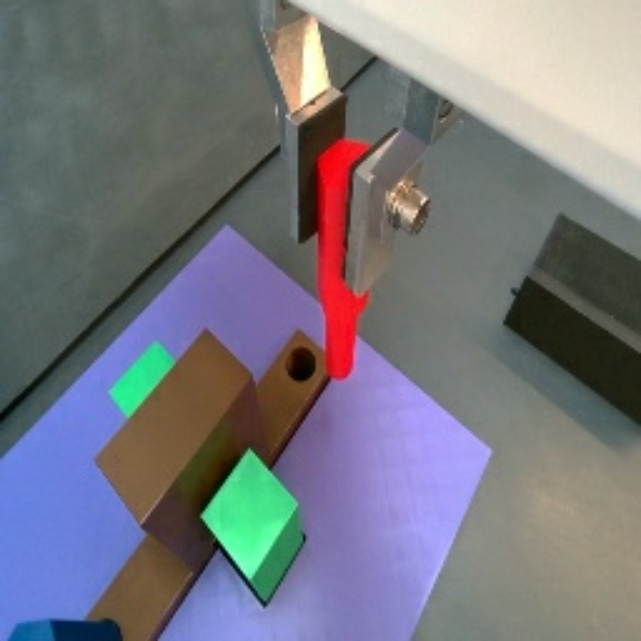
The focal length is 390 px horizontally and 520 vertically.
<question>I want to know how far the single red rod located at (x=334, y=261) is from the camera. (in centimeters)</question>
<answer>14.9 centimetres</answer>
<question>I want to know how far the spot at pixel (x=461, y=244) is from the camera. (in centimeters)</question>
<answer>37.7 centimetres</answer>
<question>I want to know how far the spot at pixel (x=103, y=261) is from the camera. (in centimeters)</question>
<answer>34.3 centimetres</answer>
<question>I want to know how far the spot at pixel (x=164, y=41) is from the camera. (in centimeters)</question>
<answer>36.6 centimetres</answer>
<question>I want to know how far the spot at pixel (x=339, y=291) is from the camera. (in centimeters)</question>
<answer>16.0 centimetres</answer>
<question>I want to know how far the spot at pixel (x=83, y=429) is from the camera. (in centimeters)</question>
<answer>24.3 centimetres</answer>
<question>Could you estimate how far the spot at pixel (x=199, y=113) is from the camera? (in centimeters)</question>
<answer>38.6 centimetres</answer>
<question>What's the depth of the spot at pixel (x=549, y=522) in this frame? (in centimeters)</question>
<answer>26.5 centimetres</answer>
